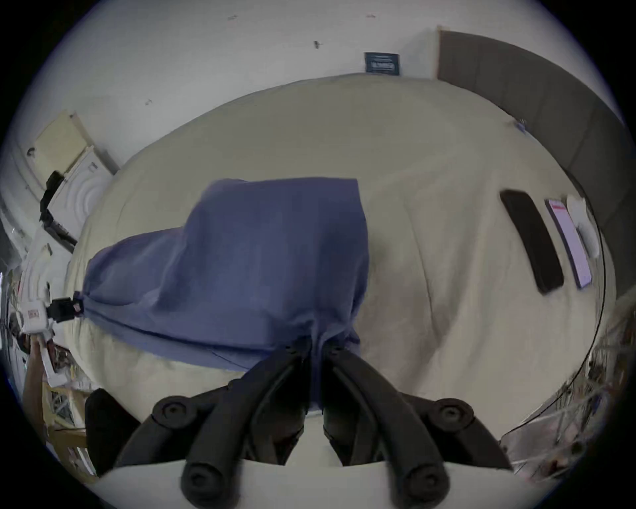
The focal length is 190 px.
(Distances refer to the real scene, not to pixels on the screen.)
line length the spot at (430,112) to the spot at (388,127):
14.8 cm.
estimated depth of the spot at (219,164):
28.4 cm.
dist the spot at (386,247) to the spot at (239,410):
15.9 cm.
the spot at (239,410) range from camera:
4.2 cm.
